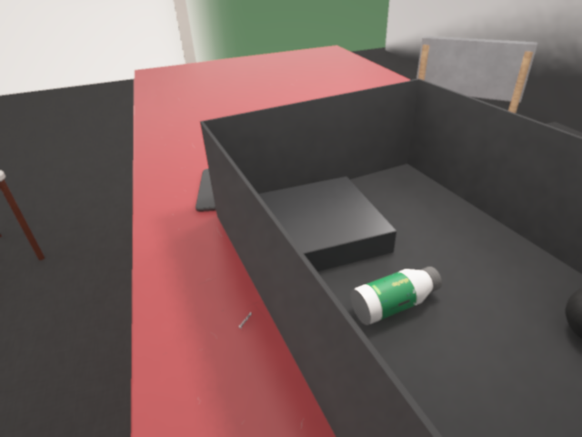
1. Along the viewing direction, how far away is the surface at (x=174, y=285)? I need it in cm. Round it. Format: JSON
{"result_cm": 54}
2. For the log: distance between the box at (x=332, y=222) and the surface at (x=174, y=285)? I need it in cm. Round it. Format: JSON
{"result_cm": 24}
3. Tell me by how much the box at (x=332, y=222) is farther from the camera than the bottle at (x=394, y=293). I need it in cm. Round it. Format: JSON
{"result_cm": 12}
4. Calculate the distance from the surface at (x=65, y=425) to the bottle at (x=394, y=293). I need it in cm. Round it. Format: JSON
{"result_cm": 125}
5. Okay, the surface at (x=344, y=431) versus the surface at (x=232, y=238): which one's closer to the camera? Format: JSON
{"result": "surface at (x=344, y=431)"}
6. distance camera the surface at (x=50, y=413)
I need it in cm. Round it. Format: JSON
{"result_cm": 125}
